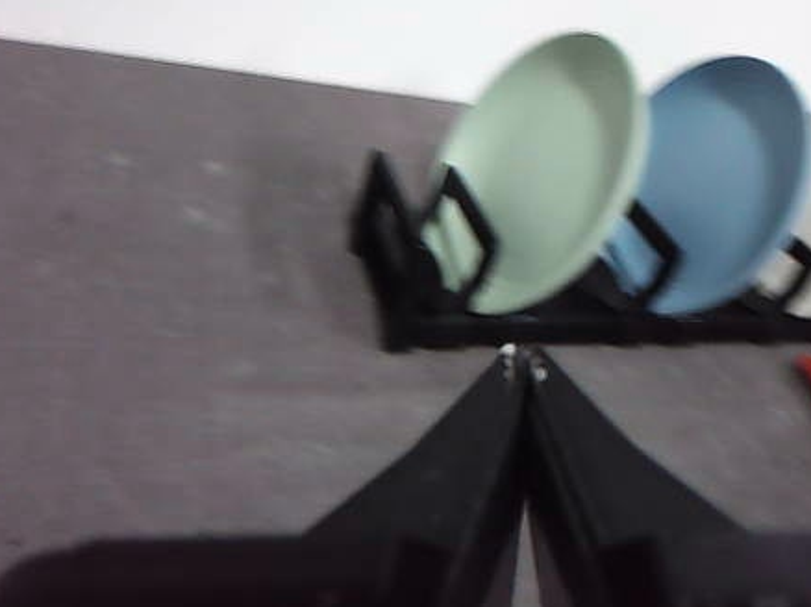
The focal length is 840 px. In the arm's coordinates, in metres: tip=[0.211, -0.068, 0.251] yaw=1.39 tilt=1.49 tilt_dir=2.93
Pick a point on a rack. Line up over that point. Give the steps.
Rack: at (452, 295)
Where the gripper would land: below the image
Offset right in the image ≈ 0.018 m
Offset up in the image ≈ 0.359 m
Image right, in the arm's axes = (cos(yaw), sin(yaw)) = (cos(1.39), sin(1.39)) = (0.180, 0.984)
Image up, in the arm's axes = (-sin(yaw), cos(yaw)) = (-0.984, 0.180)
Move = offset right × image right + offset up × image up = 0.018 × (0.180, 0.984) + 0.359 × (-0.984, 0.180) = (-0.350, 0.082) m
New position = tip + move = (0.211, -0.068) + (-0.350, 0.082) = (-0.139, 0.014) m
Length of the move = √((-0.350)² + 0.082²) = 0.359 m
Lined up before the move (within 0.02 m)? 0.359 ≥ 0.02, so no
